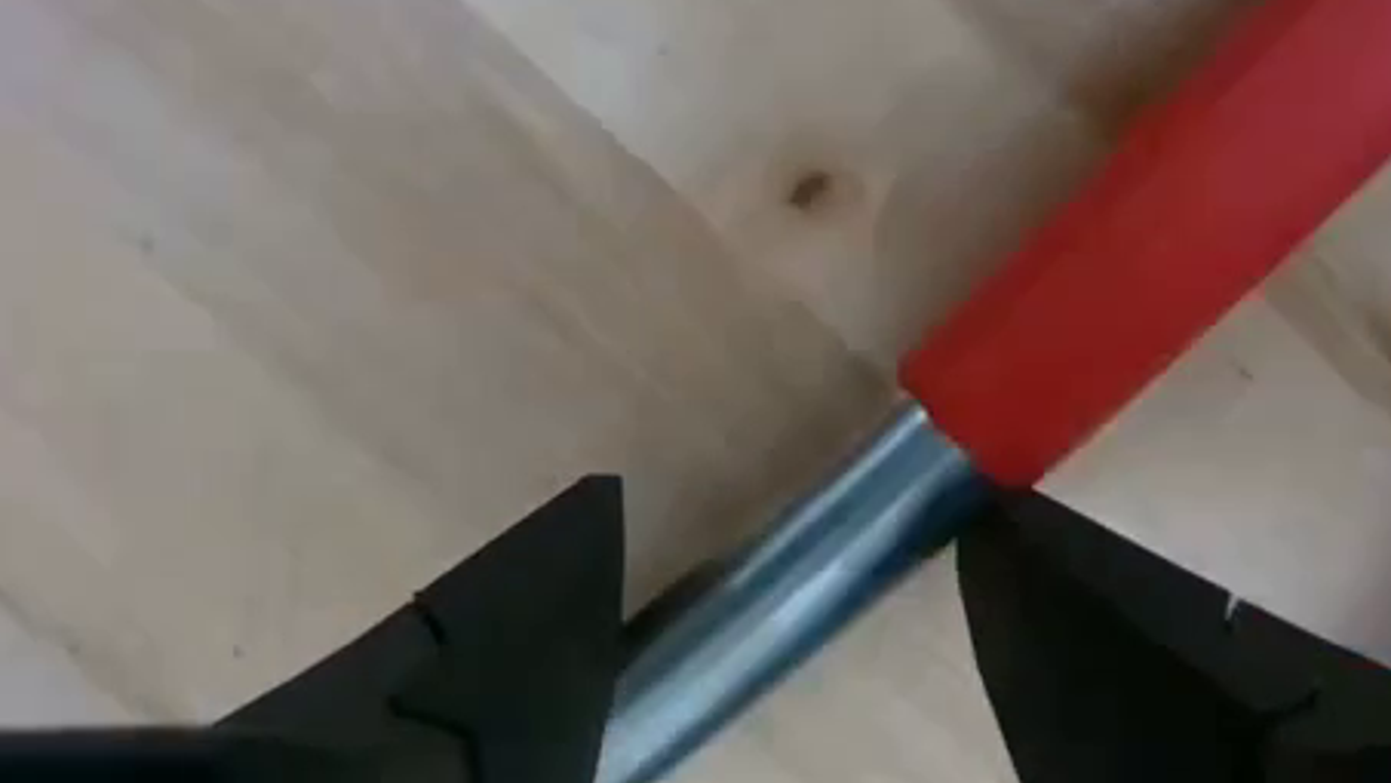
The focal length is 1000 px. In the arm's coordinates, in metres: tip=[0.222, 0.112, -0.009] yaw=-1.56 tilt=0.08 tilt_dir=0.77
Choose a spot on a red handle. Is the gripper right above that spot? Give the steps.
Red handle: pixel (1217, 148)
Spot straight below the gripper: (816, 525)
Offset right in the image ≈ 0.033 m
Offset up in the image ≈ 0.042 m
Image right, in the arm's axes = (cos(yaw), sin(yaw)) = (cos(-1.56), sin(-1.56)) = (0.011, -1.000)
Image up, in the arm's axes = (-sin(yaw), cos(yaw)) = (1.000, 0.011)
Move = offset right × image right + offset up × image up = 0.033 × (0.011, -1.000) + 0.042 × (1.000, 0.011) = (0.042, -0.033) m
Target = tip + move = (0.222, 0.112) + (0.042, -0.033) = (0.264, 0.079) m
Length of the move = √(0.042² + (-0.033)²) = 0.053 m
Lined up (within 0.02 m)? 0.053 ≥ 0.02, so no
